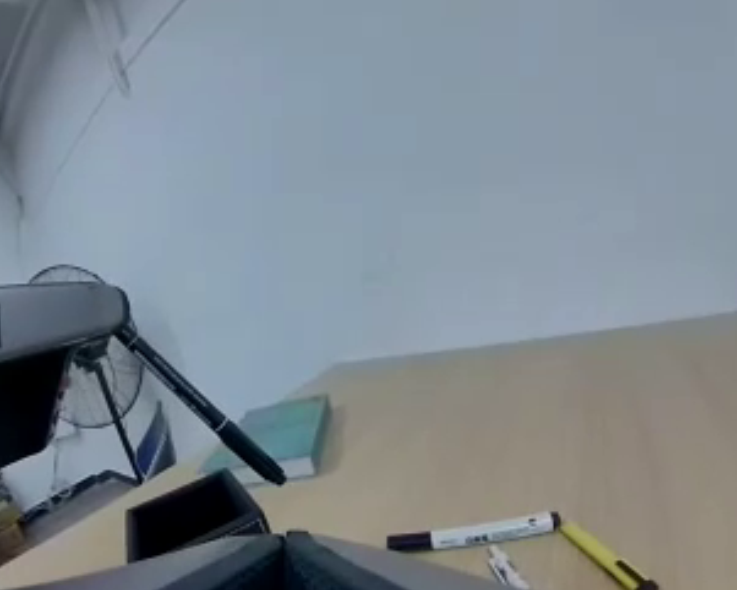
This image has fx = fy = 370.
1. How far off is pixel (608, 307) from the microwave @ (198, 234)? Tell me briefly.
No microwave in view, so I can't say.
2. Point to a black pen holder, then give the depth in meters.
(197, 517), 0.23 m
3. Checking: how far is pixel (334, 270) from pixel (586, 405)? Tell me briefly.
Somewhere around 0.71 m.
